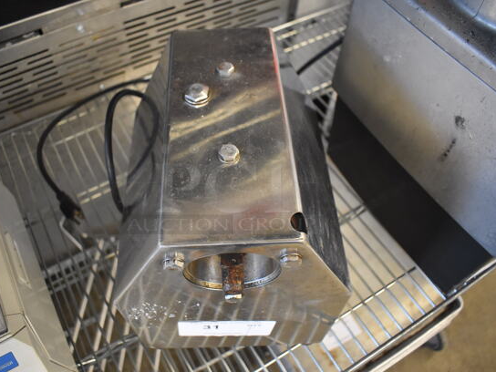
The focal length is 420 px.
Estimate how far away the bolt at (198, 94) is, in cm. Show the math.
Edges: (184, 94), (209, 94)
Real size ≈ 2.1 cm
Size in the image = 209 - 184 = 25 px
Distance from the camera = focal length * real size / size in the image = 420 * 2.1 / 25 = 35.3 cm
